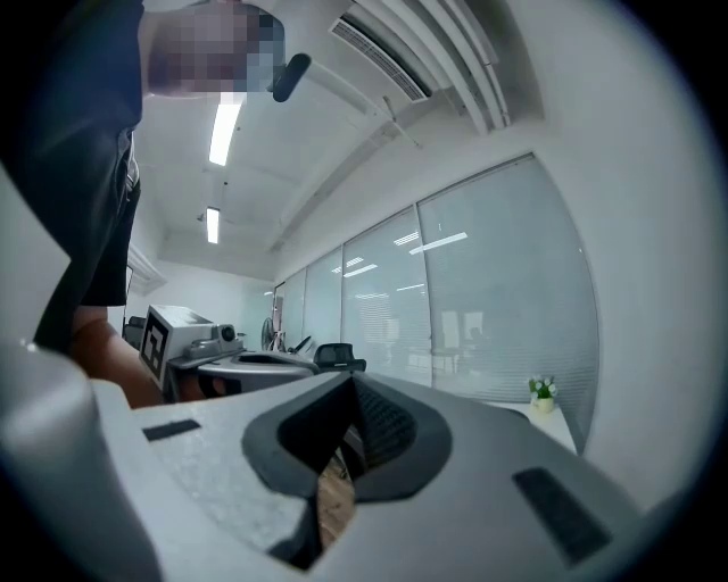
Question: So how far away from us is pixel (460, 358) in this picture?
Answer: Approximately 1.02 meters

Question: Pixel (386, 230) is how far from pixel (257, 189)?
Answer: Approximately 2.20 meters

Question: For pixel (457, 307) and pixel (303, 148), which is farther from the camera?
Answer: Pixel (303, 148)

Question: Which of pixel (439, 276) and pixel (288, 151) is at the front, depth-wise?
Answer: Pixel (439, 276)

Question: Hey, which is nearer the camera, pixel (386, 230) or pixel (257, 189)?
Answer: Pixel (386, 230)

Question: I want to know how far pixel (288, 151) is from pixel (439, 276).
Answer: Approximately 2.31 meters

